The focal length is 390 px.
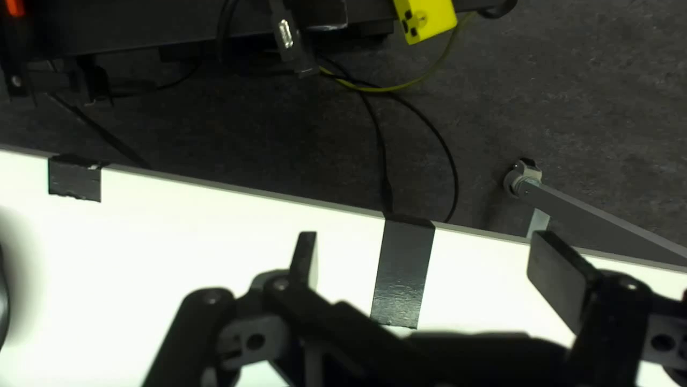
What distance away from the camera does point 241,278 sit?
398 mm

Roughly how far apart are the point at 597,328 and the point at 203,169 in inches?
45.18

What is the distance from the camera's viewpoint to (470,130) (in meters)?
1.099

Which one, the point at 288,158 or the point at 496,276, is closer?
the point at 496,276

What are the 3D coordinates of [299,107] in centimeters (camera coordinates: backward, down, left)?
(-109.4, -24.5, 12.7)

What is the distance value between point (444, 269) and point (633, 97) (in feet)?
3.356

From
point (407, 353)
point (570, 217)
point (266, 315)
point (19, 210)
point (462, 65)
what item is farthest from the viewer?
point (462, 65)

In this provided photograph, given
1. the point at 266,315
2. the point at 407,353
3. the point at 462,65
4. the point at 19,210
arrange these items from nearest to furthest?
the point at 407,353
the point at 266,315
the point at 19,210
the point at 462,65

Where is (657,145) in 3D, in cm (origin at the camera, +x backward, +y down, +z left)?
(-109.8, -13.9, -87.0)

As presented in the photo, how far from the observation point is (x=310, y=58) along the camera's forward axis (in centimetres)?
33.3

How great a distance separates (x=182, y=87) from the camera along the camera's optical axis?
3.574 feet

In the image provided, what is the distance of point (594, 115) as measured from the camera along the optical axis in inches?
42.72

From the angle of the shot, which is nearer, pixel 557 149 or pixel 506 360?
pixel 506 360

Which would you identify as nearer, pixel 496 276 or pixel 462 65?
pixel 496 276

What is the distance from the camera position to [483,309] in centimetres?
40.2

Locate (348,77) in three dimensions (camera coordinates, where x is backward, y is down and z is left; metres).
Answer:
(-1.071, -0.320, -0.009)

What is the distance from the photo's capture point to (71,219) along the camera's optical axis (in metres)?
0.386

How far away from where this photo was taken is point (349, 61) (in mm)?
1062

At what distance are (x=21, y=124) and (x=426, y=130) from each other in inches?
45.17

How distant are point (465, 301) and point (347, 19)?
0.953 ft

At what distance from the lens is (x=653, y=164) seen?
3.639 feet

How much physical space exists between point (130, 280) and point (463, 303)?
34.0cm

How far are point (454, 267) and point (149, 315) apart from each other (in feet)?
1.042
